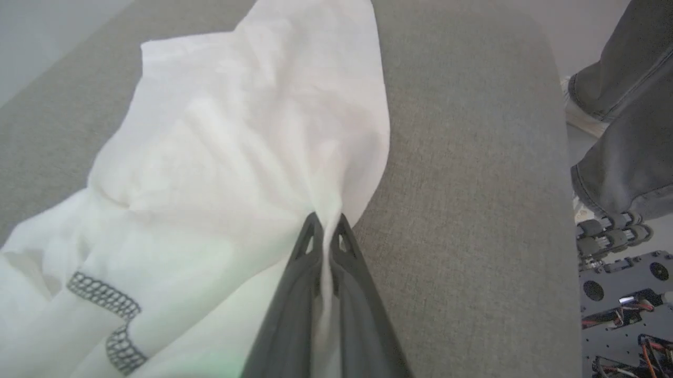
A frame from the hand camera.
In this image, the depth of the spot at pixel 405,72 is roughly 200 mm.
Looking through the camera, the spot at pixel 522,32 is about 226 mm away.
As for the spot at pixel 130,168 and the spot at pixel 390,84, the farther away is the spot at pixel 390,84.
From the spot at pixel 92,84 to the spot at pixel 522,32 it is 373 mm.
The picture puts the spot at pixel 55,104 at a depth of 195 mm.
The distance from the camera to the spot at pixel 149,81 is 193 mm.
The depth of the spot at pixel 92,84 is 205 mm.
